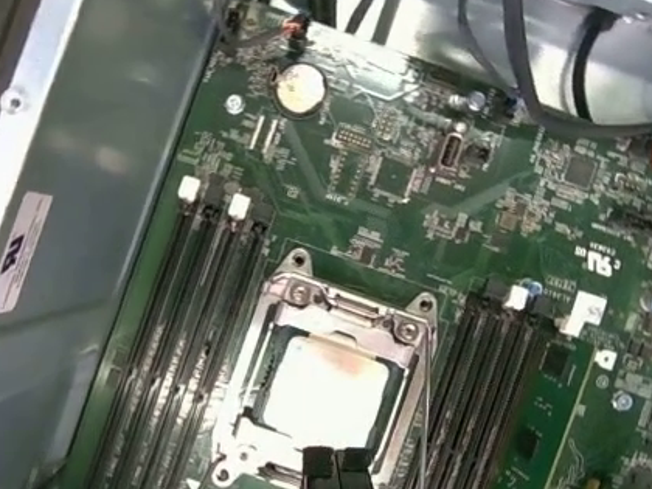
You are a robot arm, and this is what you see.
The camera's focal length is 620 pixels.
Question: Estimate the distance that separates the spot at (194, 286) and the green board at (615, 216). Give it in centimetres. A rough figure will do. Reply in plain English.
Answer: The 3D distance between the spot at (194, 286) and the green board at (615, 216) comes to 18 centimeters.

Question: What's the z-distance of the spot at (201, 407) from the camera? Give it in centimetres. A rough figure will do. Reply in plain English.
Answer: From the lens, the spot at (201, 407) is about 25 centimeters away.

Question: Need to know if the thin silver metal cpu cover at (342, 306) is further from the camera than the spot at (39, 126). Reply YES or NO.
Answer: YES

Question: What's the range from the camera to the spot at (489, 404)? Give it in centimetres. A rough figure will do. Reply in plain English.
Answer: From the lens, the spot at (489, 404) is about 26 centimeters away.

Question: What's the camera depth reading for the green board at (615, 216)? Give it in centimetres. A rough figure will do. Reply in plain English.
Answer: The green board at (615, 216) is at a depth of 26 centimeters.

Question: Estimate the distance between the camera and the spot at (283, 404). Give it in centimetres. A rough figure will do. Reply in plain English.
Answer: The distance from the camera to the spot at (283, 404) is 25 centimeters.

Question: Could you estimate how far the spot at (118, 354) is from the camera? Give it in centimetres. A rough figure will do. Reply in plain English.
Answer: The distance from the camera to the spot at (118, 354) is 25 centimeters.

